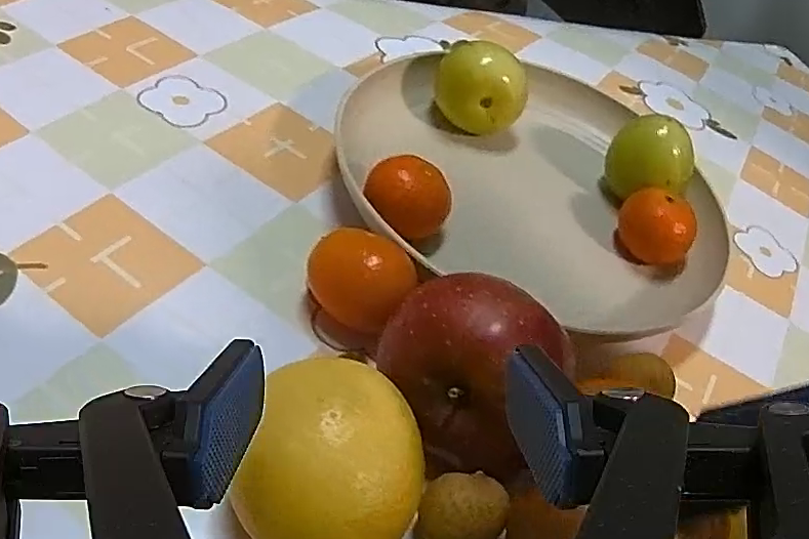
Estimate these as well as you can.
> Judging by the photo, is the lemon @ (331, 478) more to the left or more to the right than the green fruit @ (479, 93)?
left
> With fingers that open to 3 cm, is the green fruit @ (479, 93) too wide for the gripper to close around it?
yes
> Seen from the wrist camera, is moving the beige plate @ (530, 218) toward the lemon a move to the right or to the left?
left
> Is the lemon at a larger or smaller distance from the camera than the green fruit @ (479, 93)? Say farther or closer.
closer
> With respect to the camera, is the beige plate @ (530, 218) moved farther or closer when it's brought to the lemon?
closer
> How does the red apple compare with the green fruit @ (479, 93) in distance from the camera? Answer farther or closer.
closer
